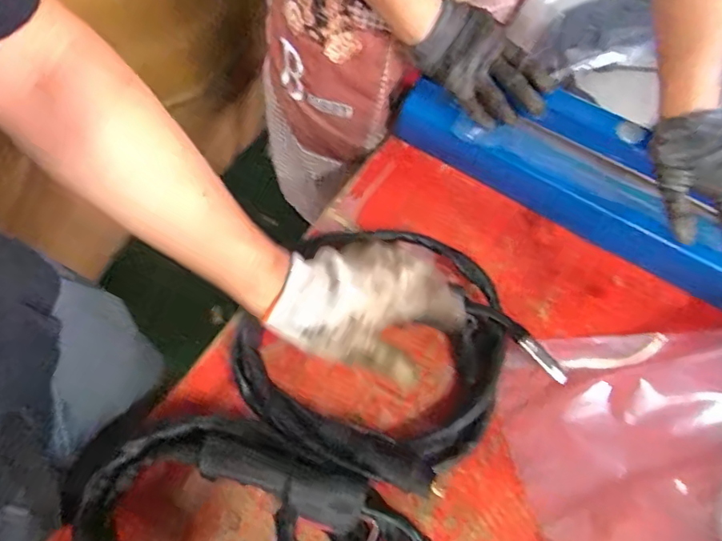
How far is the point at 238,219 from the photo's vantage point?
41.8 cm

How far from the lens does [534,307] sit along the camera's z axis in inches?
23.74

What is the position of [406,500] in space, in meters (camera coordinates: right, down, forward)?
(0.044, 0.224, 0.523)

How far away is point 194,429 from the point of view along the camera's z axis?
0.508 m

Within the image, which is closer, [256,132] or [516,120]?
[516,120]

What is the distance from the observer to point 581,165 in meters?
0.576

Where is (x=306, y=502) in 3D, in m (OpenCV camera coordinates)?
(-0.049, 0.209, 0.483)

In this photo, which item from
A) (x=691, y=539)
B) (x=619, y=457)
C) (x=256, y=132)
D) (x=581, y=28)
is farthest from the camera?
(x=256, y=132)

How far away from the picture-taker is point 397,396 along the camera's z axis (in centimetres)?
56.4

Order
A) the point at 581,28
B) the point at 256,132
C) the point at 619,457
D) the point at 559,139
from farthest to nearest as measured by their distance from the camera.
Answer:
the point at 256,132 > the point at 581,28 > the point at 559,139 > the point at 619,457

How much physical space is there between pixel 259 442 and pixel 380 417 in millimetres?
127

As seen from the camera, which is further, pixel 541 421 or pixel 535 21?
pixel 535 21

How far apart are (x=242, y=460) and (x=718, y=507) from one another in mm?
426

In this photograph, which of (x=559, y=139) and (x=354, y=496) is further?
(x=559, y=139)

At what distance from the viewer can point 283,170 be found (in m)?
0.847

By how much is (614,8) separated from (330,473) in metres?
0.600

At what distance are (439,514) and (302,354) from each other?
0.210 m

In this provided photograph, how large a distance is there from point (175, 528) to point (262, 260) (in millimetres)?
284

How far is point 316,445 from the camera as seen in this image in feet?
1.671

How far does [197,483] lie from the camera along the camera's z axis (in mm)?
527

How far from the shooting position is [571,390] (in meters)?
0.549

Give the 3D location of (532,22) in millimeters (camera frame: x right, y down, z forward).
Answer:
(212, -307, 664)

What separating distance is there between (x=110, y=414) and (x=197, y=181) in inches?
10.73
